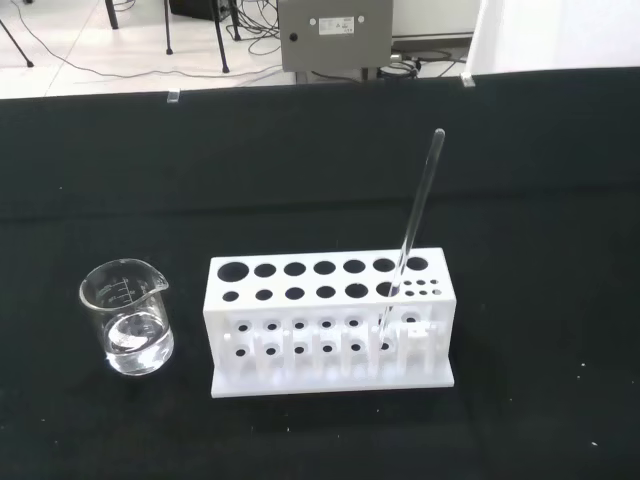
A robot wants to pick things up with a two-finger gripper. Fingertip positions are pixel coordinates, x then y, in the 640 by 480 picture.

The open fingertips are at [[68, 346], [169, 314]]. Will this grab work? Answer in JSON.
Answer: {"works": false, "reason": "slips"}

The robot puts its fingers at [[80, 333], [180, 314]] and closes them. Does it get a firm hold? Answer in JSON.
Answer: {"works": true}

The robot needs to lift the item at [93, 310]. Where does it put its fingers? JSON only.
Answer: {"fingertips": [[79, 321], [175, 288]]}

